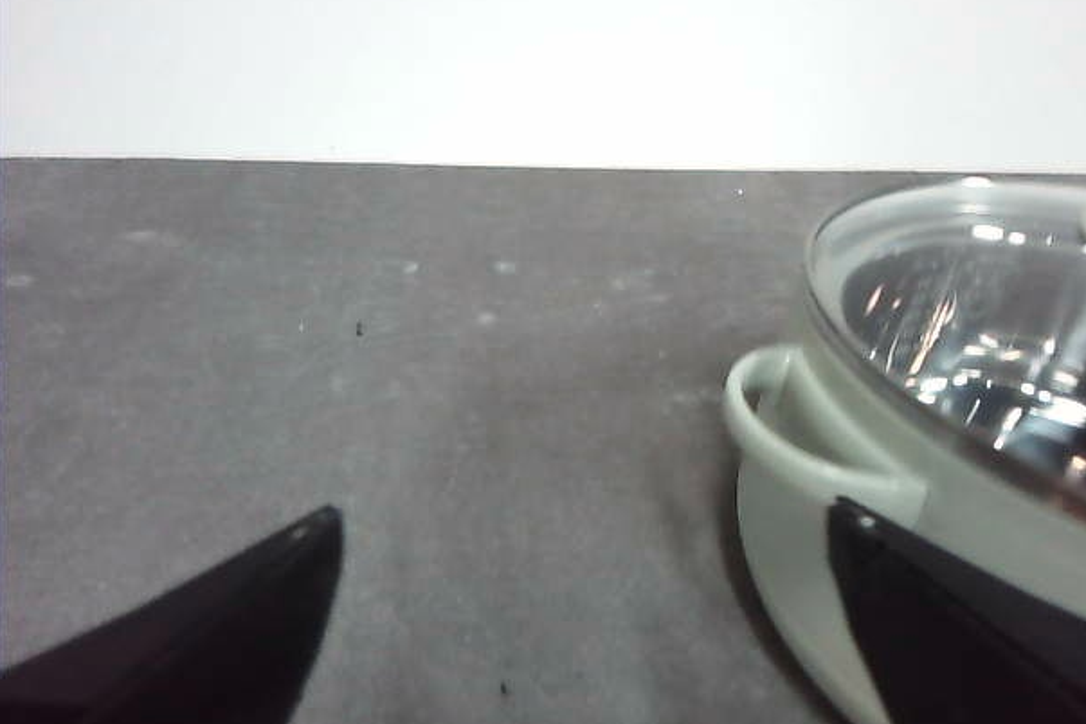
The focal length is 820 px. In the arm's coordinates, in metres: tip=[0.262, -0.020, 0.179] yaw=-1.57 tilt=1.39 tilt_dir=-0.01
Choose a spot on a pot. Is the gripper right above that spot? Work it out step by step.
Pot: at (800, 552)
Going straight down, the gripper lands: below the image
Gap right in the image ≈ 0.081 m
Gap up in the image ≈ 0.106 m
Image right, in the arm's axes = (cos(yaw), sin(yaw)) = (cos(-1.57), sin(-1.57)) = (0.001, -1.000)
Image up, in the arm's axes = (-sin(yaw), cos(yaw)) = (1.000, 0.001)
Move = gap right * image right + gap up * image up = 0.081 * (0.001, -1.000) + 0.106 * (1.000, 0.001) = (0.106, -0.081) m
New position = tip + move = (0.262, -0.020) + (0.106, -0.081) = (0.368, -0.101) m
Distance to move = sqrt(0.106^2 + (-0.081)^2) = 0.133 m
Lined up (within 0.02 m)? 0.133 >= 0.02, so no
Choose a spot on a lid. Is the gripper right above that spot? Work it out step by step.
Lid: at (987, 316)
Going straight down, the gripper lands: below the image
Gap right in the image ≈ 0.189 m
Gap up in the image ≈ 0.234 m
Image right, in the arm's axes = (cos(yaw), sin(yaw)) = (cos(-1.57), sin(-1.57)) = (0.001, -1.000)
Image up, in the arm's axes = (-sin(yaw), cos(yaw)) = (1.000, 0.001)
Move = gap right * image right + gap up * image up = 0.189 * (0.001, -1.000) + 0.234 * (1.000, 0.001) = (0.234, -0.189) m
New position = tip + move = (0.262, -0.020) + (0.234, -0.189) = (0.496, -0.209) m
Distance to move = sqrt(0.234^2 + (-0.189)^2) = 0.301 m
Lined up (within 0.02 m)? 0.301 >= 0.02, so no
